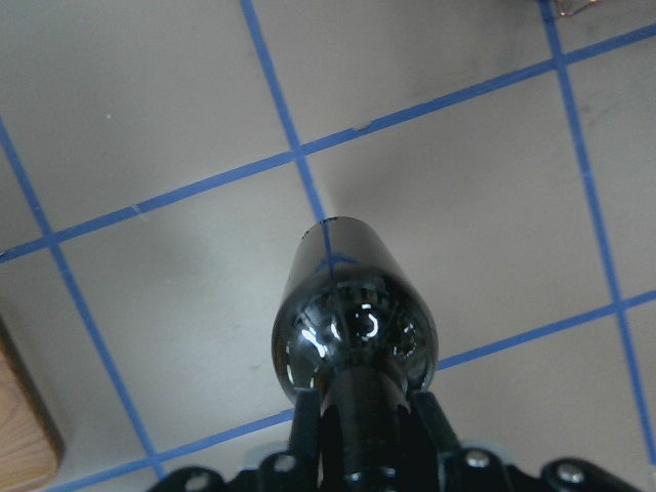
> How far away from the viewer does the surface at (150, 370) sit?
It's 18.2 in away.
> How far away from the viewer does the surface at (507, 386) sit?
It's 18.7 in away.
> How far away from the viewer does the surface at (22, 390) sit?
It's 18.0 in away.
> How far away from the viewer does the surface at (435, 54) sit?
It's 16.3 in away.
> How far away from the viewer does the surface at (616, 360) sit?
It's 18.6 in away.
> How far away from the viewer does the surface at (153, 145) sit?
It's 16.7 in away.
